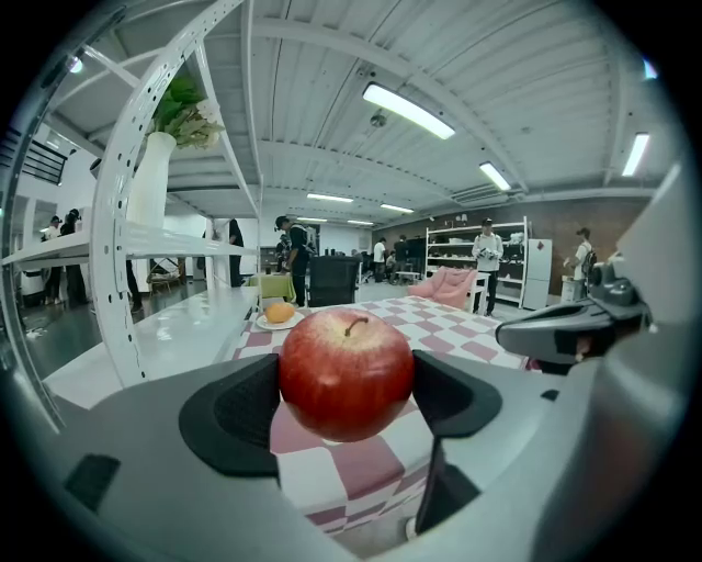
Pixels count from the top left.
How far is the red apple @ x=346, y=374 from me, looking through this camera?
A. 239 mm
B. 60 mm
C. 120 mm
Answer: B.
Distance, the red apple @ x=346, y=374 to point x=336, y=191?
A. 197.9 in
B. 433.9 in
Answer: A.
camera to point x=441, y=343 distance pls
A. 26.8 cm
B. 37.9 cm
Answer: B.
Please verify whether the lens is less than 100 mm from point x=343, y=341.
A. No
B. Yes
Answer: B.
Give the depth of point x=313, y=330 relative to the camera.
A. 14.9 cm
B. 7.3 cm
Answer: B.
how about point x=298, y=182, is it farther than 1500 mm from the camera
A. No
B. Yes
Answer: B.
